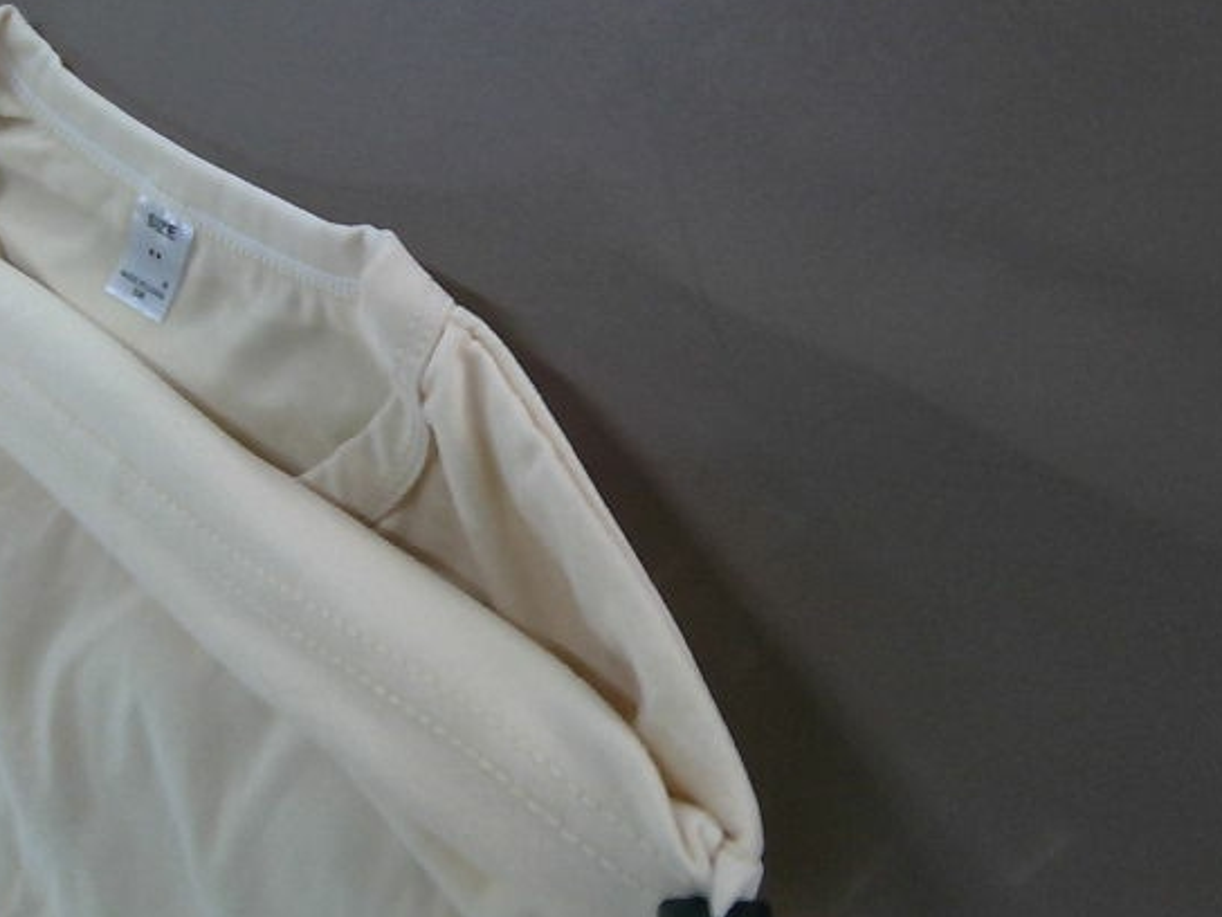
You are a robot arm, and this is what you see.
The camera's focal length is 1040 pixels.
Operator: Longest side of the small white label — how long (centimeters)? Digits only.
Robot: 2.6
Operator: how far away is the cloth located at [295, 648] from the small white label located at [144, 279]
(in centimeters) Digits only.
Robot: 11.0
